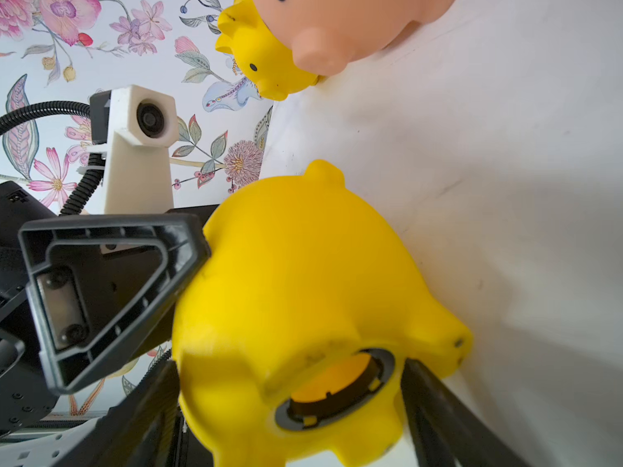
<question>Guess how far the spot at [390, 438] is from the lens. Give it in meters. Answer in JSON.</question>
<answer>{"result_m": 0.111}</answer>
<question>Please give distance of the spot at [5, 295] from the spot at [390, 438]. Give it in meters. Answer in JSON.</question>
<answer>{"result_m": 0.210}</answer>
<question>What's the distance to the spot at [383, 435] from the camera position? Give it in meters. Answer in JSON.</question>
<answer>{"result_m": 0.110}</answer>
